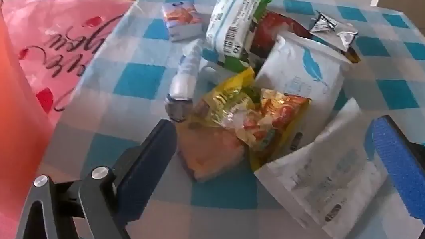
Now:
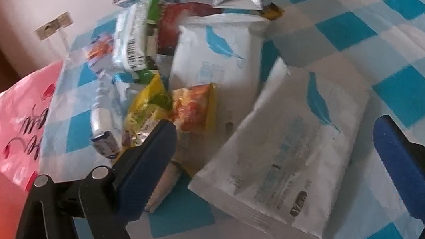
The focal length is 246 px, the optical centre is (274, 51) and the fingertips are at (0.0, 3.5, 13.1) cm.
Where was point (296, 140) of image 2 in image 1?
[347, 164]
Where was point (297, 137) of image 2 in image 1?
[349, 163]
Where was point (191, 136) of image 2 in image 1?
[275, 133]
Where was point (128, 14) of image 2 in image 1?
[234, 3]
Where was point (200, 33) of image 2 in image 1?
[298, 51]
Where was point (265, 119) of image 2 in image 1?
[334, 141]
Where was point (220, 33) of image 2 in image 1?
[316, 59]
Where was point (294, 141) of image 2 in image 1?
[346, 165]
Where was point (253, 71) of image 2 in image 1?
[332, 100]
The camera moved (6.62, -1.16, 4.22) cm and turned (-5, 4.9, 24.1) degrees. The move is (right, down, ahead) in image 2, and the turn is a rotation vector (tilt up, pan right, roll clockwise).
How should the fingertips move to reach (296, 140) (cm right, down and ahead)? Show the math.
Match in image 1: (347, 164)
Lens distortion: too large to triangulate
Depth by eye: about 16.9 cm
Right of the camera: about 1.6 cm
Down from the camera: about 6.4 cm
From the fingertips = (right, down, depth) - fingertips = (1.6, 6.4, 16.9) - (0.0, 3.5, 13.1) = (1.6, 2.9, 3.8) cm
Is that point where the fingertips would close? no
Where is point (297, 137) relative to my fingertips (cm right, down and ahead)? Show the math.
Match in image 1: (349, 163)
Lens distortion: too large to triangulate
Depth by eye: about 17.0 cm
Right of the camera: about 1.7 cm
Down from the camera: about 6.2 cm
From the fingertips = (right, down, depth) - fingertips = (1.7, 6.2, 17.0) - (0.0, 3.5, 13.1) = (1.7, 2.7, 3.9) cm
Is that point where the fingertips would close? no
